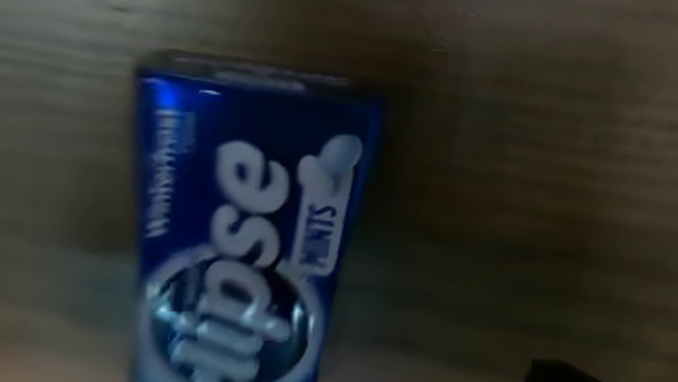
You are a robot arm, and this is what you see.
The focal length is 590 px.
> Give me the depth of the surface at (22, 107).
4.0 inches
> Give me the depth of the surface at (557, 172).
4.5 inches
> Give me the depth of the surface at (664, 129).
4.5 inches
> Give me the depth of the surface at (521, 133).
4.4 inches
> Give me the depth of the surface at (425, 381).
5.0 inches
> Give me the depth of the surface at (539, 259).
4.7 inches
